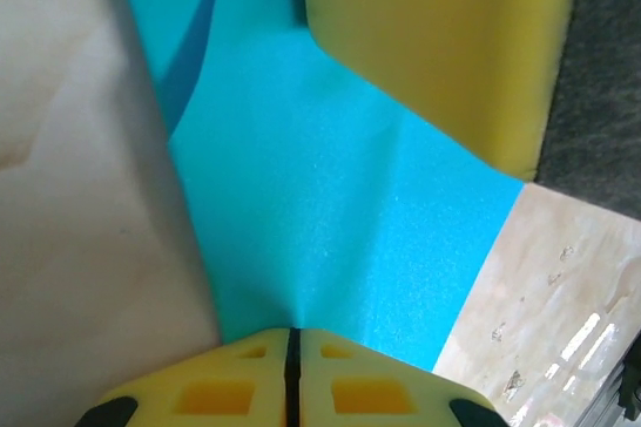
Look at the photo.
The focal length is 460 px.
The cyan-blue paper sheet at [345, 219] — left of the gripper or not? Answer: No
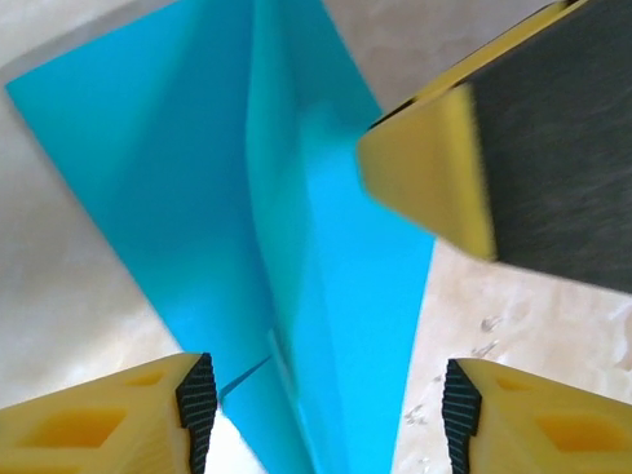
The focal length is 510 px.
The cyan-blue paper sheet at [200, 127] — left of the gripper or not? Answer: Yes
